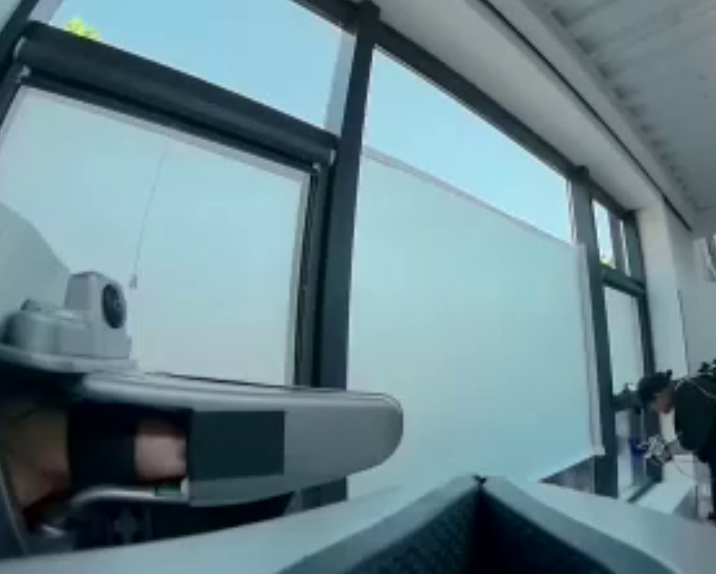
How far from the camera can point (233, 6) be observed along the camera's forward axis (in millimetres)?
1121

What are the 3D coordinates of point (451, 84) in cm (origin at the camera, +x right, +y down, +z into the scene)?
(37.3, -91.7, 161.0)

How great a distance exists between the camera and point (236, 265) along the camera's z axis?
101.7cm

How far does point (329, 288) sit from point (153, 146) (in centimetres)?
56.4

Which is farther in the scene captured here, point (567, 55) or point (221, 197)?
point (567, 55)

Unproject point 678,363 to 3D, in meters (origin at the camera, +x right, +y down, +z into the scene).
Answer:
(2.240, 0.574, 2.131)

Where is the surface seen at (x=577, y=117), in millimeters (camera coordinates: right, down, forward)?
(1113, -927, 1744)

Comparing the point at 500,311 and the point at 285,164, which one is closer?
the point at 285,164

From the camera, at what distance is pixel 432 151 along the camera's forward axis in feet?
5.057

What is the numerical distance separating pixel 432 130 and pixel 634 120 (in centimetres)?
156.5

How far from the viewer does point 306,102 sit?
1.205m

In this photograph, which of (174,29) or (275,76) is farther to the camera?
(275,76)

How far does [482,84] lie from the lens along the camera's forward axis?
5.481 feet

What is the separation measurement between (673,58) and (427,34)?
54.33 inches

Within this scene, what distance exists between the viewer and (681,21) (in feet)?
4.047

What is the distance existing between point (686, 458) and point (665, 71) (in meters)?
2.619

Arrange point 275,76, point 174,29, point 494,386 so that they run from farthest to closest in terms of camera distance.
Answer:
point 494,386, point 275,76, point 174,29

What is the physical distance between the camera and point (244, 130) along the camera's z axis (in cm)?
103.6

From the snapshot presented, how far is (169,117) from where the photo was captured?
95.9cm

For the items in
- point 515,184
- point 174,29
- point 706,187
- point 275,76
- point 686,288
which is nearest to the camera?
point 174,29

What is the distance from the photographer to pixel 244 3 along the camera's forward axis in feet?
3.741

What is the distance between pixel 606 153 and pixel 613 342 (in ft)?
4.027

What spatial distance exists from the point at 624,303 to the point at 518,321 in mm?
1335
